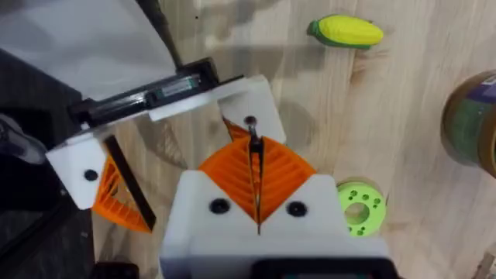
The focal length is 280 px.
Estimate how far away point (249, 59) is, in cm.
37.3
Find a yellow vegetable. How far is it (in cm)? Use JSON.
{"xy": [345, 31], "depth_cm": 33.6}
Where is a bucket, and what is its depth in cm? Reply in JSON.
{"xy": [473, 116], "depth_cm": 34.1}
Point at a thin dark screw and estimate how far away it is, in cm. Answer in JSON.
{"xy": [250, 122], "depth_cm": 21.5}
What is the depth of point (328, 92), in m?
0.388
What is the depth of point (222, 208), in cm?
12.4
